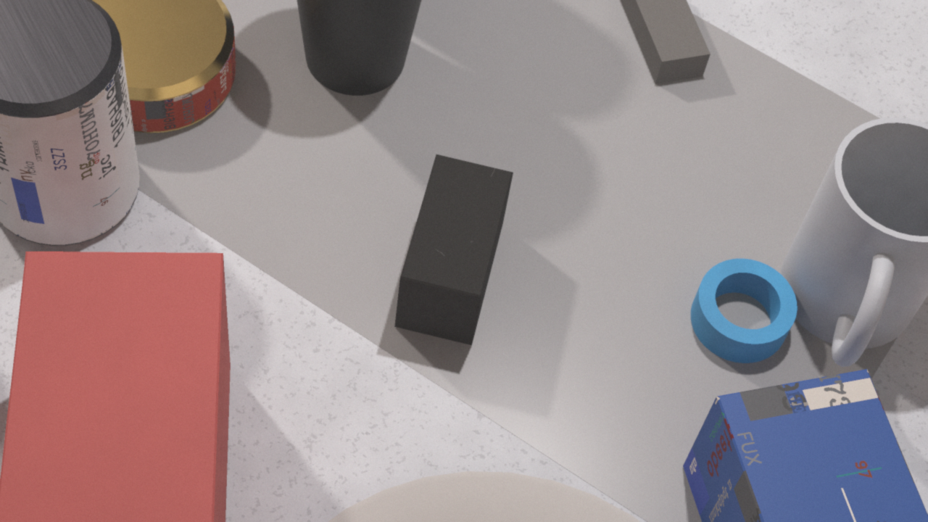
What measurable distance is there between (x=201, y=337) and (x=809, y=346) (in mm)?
309

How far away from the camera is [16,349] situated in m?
0.635

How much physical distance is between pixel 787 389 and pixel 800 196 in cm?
17.4

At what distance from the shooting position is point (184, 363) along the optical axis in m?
0.638

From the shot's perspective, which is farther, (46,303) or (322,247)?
(322,247)

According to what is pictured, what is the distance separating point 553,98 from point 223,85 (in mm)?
174

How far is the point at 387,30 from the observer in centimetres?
79.6

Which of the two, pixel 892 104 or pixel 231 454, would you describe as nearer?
pixel 231 454

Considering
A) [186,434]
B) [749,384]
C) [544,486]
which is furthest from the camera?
[749,384]

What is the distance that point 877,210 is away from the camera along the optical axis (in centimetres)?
79.9

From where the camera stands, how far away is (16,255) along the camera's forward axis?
77.3 cm

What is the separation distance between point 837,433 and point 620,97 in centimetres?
25.2

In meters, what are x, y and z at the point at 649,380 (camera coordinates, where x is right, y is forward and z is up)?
(0.089, 0.767, -0.057)

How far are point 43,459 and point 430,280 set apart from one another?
20.1 cm

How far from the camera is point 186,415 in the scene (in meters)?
0.626

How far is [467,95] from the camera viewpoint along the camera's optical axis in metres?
0.850

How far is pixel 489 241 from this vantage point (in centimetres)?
74.6

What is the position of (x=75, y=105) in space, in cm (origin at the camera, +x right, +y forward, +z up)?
(-16.8, 69.2, 6.7)

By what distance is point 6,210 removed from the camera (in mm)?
757

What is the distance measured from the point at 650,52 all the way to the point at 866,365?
0.206 m

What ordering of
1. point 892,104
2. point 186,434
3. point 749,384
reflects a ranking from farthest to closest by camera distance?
point 892,104 → point 749,384 → point 186,434

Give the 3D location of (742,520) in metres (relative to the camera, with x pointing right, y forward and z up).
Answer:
(0.118, 0.677, -0.110)
